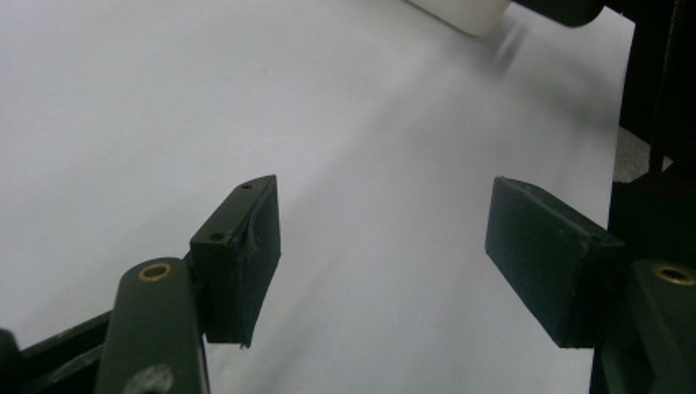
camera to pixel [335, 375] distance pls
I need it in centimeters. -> 15.3 cm
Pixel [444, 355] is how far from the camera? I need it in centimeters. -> 16.8 cm
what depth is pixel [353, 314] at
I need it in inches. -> 6.6 in
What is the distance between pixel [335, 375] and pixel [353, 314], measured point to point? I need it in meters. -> 0.027 m
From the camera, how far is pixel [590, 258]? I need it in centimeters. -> 7.2 cm
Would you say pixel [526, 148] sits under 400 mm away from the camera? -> yes
